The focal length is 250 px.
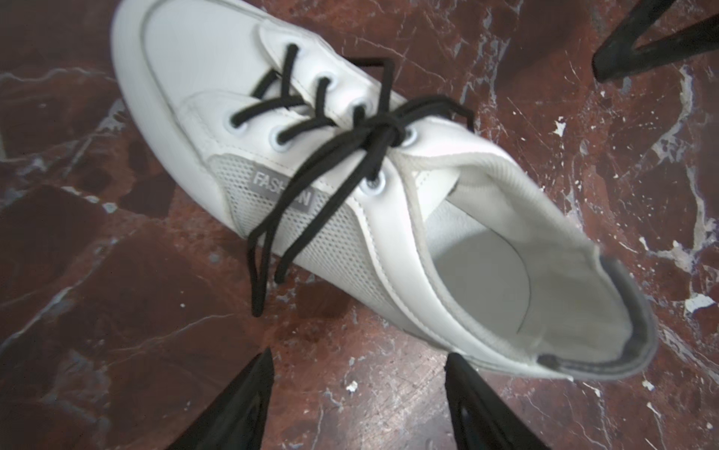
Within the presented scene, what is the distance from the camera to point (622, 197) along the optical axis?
0.188 m

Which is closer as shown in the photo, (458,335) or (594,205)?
(458,335)

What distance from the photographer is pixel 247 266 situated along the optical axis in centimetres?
14.1

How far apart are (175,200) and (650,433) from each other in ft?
1.082

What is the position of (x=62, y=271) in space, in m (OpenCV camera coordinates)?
(-0.150, 0.023, 0.128)

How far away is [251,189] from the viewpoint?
0.100 m

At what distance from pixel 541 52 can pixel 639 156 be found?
10.6cm

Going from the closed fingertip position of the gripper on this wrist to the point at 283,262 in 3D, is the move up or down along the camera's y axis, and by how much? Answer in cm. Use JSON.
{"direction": "up", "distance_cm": 3.6}

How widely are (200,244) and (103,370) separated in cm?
7.2

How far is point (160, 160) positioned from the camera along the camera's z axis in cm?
11.1

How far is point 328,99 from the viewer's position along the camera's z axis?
9.8cm

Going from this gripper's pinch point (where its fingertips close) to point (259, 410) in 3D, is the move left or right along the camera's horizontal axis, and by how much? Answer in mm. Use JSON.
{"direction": "left", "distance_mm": 32}

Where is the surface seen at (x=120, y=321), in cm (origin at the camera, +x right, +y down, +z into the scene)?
(-12.2, 4.7, 12.9)

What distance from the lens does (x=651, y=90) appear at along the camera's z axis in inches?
8.06

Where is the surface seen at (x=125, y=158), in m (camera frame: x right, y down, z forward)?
(-0.128, -0.034, 0.138)

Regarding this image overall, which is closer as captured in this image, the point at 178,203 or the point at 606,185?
the point at 178,203

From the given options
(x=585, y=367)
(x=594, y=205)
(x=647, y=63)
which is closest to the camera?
(x=585, y=367)

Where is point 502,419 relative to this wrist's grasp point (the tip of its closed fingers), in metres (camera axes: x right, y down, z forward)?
(0.037, -0.005, -0.031)

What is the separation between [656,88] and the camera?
20.6cm

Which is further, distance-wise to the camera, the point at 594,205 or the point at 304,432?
the point at 594,205

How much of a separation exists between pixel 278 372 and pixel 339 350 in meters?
0.034

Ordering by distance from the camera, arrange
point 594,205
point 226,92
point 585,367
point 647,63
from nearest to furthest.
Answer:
1. point 585,367
2. point 226,92
3. point 647,63
4. point 594,205

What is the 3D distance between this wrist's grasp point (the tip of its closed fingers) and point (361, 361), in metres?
0.056

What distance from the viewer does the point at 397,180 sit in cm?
8.2

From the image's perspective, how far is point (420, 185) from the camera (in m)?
0.086

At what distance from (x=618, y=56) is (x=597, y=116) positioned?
8.8 centimetres

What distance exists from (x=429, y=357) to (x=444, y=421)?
35 mm
